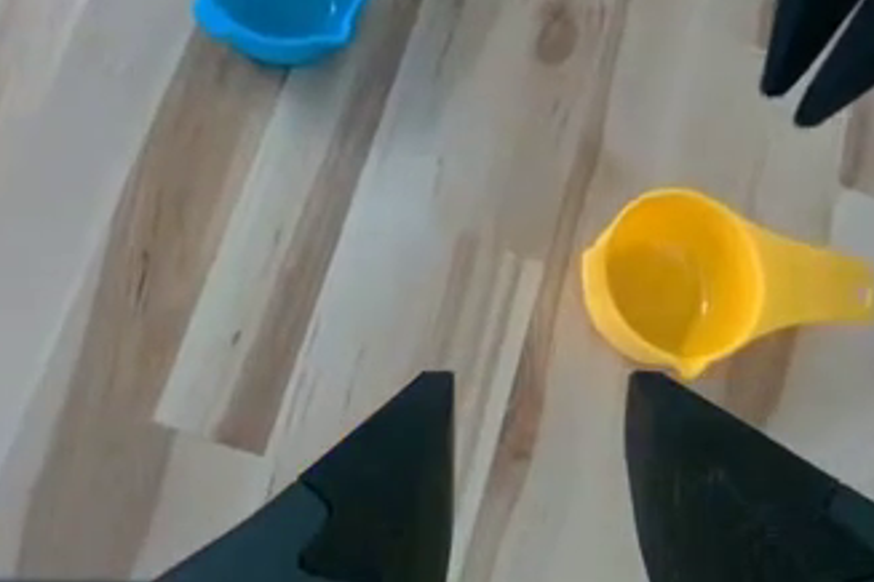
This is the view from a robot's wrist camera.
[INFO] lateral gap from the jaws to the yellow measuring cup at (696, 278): Right 88 millimetres.
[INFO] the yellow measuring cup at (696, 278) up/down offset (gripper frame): Down 83 millimetres.
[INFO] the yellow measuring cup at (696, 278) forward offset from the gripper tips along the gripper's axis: 264 millimetres.
